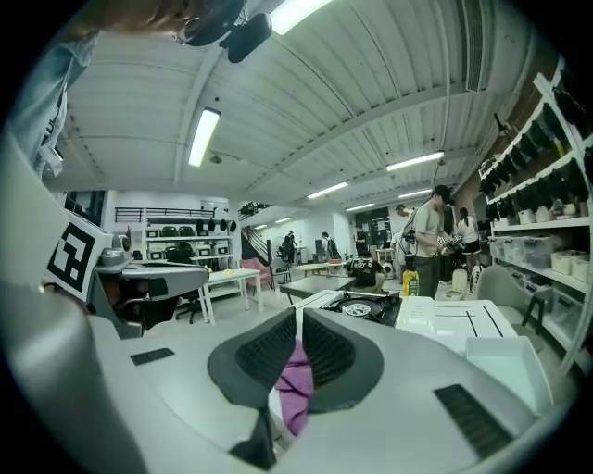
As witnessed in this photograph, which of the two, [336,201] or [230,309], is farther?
[336,201]

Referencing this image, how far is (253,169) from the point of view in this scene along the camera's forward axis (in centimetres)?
297.6

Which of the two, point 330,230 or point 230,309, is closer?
point 230,309

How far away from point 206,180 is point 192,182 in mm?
427

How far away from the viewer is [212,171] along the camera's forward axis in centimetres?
273.3

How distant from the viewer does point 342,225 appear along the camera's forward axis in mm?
4830

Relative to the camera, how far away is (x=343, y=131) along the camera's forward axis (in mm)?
1816

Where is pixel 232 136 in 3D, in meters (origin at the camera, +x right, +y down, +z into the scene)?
(-1.129, -1.692, 1.847)

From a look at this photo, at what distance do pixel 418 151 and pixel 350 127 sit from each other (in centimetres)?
205.0

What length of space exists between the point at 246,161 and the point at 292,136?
983 mm

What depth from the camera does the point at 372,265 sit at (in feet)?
6.736

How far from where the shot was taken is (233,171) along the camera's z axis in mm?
2915

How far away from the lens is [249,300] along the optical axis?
110.76 inches

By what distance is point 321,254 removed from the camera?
486.4cm

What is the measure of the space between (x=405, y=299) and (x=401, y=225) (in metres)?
5.309

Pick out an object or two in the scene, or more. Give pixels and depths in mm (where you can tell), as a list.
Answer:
- cloth (296,380)
- stove (357,309): 358 mm

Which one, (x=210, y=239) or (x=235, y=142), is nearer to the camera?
(x=235, y=142)

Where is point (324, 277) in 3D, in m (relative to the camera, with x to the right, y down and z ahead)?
(0.305, 0.485, 1.721)
